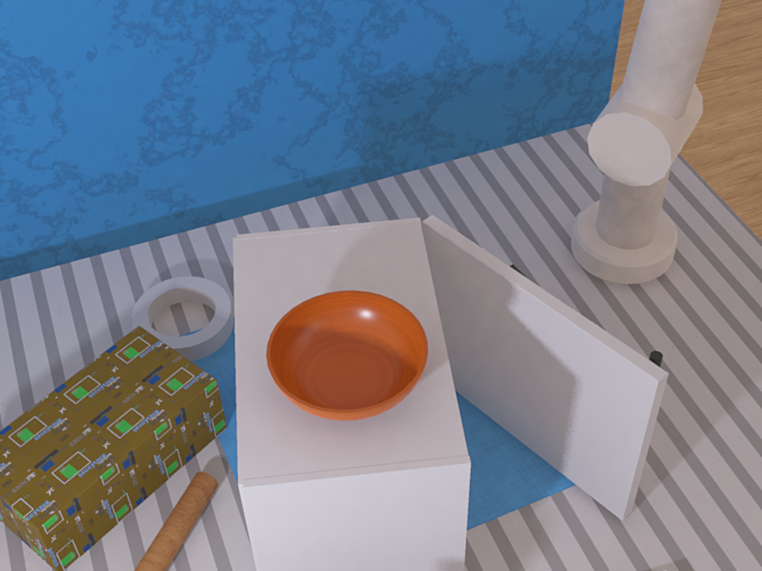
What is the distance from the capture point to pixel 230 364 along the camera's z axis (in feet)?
3.781

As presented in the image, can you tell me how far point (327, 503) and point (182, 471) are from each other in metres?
0.287

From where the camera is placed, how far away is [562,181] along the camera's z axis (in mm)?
1357

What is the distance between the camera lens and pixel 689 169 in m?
1.367

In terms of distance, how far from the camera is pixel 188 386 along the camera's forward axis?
1.030m

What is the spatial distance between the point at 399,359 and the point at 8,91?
24.21 inches

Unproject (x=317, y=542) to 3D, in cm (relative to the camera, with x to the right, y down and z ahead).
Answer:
(-5.2, 20.9, 85.8)

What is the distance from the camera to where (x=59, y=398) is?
1023 millimetres

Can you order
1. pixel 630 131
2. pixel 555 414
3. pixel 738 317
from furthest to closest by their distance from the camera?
1. pixel 738 317
2. pixel 630 131
3. pixel 555 414

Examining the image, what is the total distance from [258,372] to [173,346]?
0.980 feet

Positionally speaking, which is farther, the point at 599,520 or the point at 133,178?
the point at 133,178

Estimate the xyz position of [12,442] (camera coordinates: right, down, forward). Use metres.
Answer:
(-0.345, 0.146, 0.989)

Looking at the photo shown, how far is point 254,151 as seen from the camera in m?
1.378

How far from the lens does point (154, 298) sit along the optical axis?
119.2 centimetres

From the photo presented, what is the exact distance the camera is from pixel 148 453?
1001 millimetres

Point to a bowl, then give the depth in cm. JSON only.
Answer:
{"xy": [347, 355], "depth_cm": 87.5}

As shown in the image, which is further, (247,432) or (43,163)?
(43,163)

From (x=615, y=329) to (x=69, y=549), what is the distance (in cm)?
61.5
